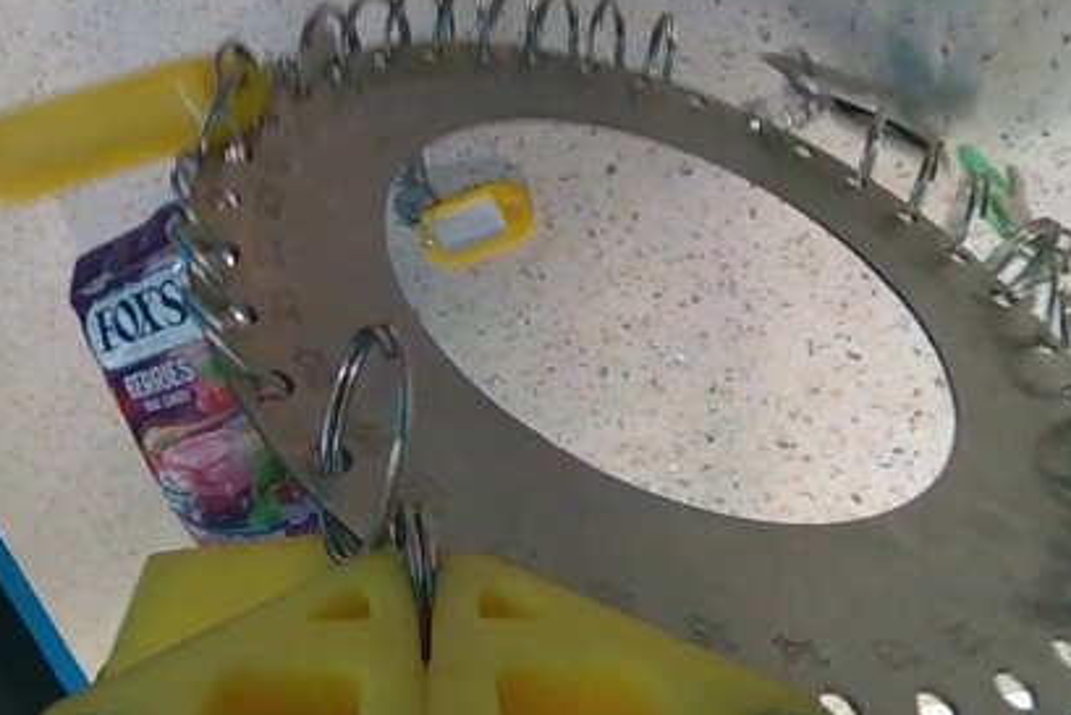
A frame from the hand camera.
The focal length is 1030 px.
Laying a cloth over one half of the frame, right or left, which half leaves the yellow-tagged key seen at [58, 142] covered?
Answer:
Left.
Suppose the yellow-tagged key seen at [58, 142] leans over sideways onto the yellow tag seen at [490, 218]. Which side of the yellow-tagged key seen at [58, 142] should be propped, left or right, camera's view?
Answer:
Right.
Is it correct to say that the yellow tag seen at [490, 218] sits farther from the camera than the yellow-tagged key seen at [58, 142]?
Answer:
Yes.
